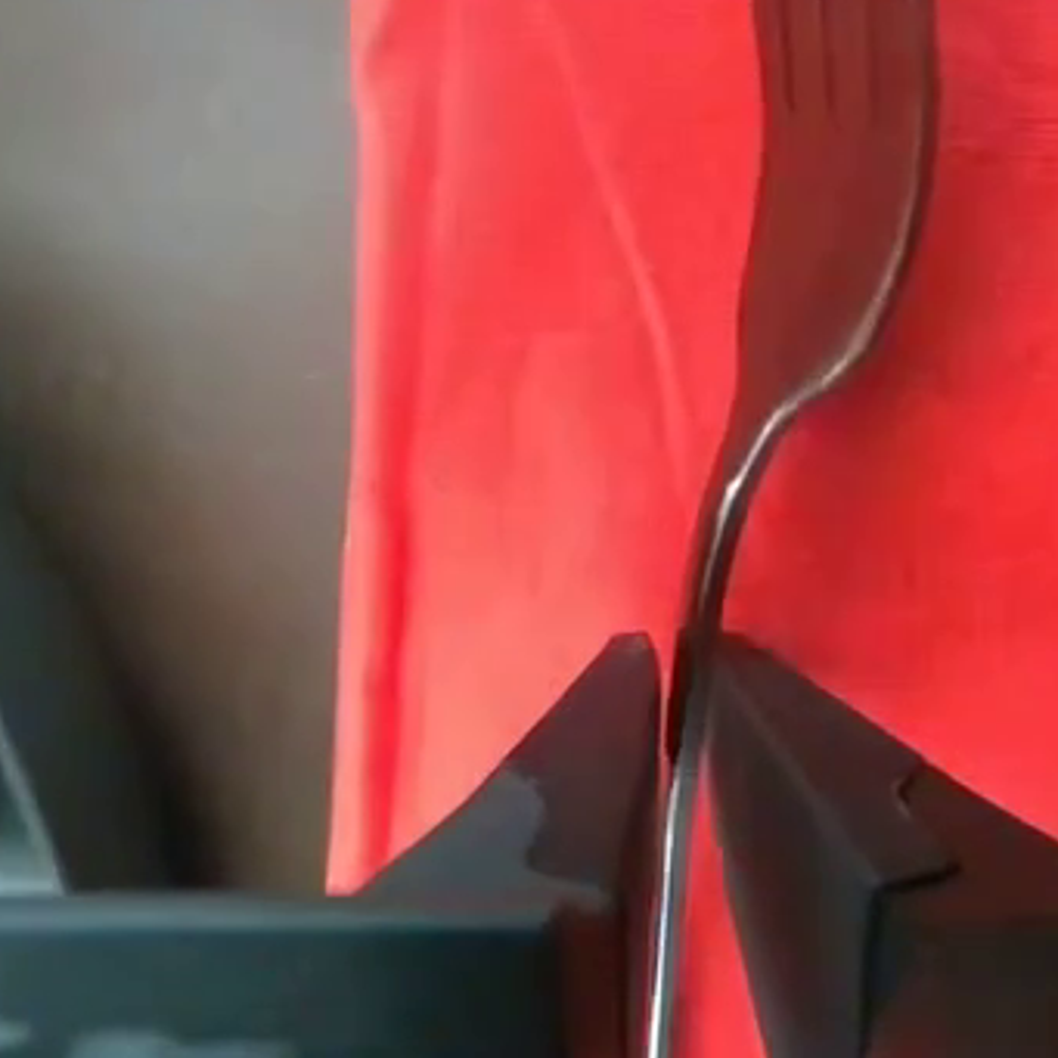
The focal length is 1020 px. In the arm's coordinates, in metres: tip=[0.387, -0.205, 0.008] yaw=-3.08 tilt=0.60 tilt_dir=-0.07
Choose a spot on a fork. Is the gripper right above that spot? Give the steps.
Fork: at (842, 4)
Where the gripper would land: (738, 653)
Offset right in the picture ≈ 0.008 m
Offset up in the picture ≈ 0.068 m
Picture right, in the arm's axes = (cos(yaw), sin(yaw)) = (cos(-3.08), sin(-3.08)) = (-0.998, -0.062)
Picture up, in the arm's axes = (-sin(yaw), cos(yaw)) = (0.062, -0.998)
Move = offset right · picture right + offset up · picture up = 0.008 · (-0.998, -0.062) + 0.068 · (0.062, -0.998) = (-0.004, -0.068) m
New position = tip + move = (0.387, -0.205) + (-0.004, -0.068) = (0.383, -0.273) m
Length of the move = √((-0.004)² + (-0.068)²) = 0.068 m
Lined up (within 0.02 m)? 0.068 ≥ 0.02, so no
